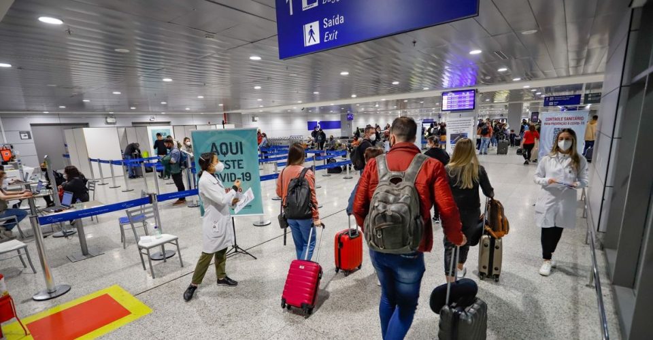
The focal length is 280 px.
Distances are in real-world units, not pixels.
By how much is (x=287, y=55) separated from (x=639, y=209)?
158 inches

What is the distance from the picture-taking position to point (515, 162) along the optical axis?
41.4 feet

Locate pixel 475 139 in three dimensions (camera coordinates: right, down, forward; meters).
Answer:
(5.50, -1.15, 10.47)

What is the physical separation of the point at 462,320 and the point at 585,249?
3.73m

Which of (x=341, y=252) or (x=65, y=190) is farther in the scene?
(x=65, y=190)

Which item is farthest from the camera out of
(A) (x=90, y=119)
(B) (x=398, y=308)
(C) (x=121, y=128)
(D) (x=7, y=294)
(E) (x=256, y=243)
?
(A) (x=90, y=119)

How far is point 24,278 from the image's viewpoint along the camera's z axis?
162 inches

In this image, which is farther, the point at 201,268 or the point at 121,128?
the point at 121,128

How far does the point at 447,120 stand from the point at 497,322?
8946 mm

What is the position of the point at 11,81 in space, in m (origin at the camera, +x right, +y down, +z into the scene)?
(-8.05, -2.25, 7.22)

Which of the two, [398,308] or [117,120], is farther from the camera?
[117,120]

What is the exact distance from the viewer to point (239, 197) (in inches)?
150

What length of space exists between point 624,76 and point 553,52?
3.69 metres

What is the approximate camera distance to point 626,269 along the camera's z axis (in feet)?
10.1

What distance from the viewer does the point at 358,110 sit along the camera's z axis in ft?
93.4

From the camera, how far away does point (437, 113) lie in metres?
39.4

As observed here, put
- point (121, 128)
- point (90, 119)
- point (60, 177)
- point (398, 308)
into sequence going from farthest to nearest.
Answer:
point (90, 119) > point (121, 128) > point (60, 177) > point (398, 308)

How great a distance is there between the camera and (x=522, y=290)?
10.4 feet

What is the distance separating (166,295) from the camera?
343 cm

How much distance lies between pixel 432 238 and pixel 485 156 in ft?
49.5

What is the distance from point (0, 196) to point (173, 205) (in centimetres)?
354

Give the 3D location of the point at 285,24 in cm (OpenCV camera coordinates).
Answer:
(-43, -152, 296)

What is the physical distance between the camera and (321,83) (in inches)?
412
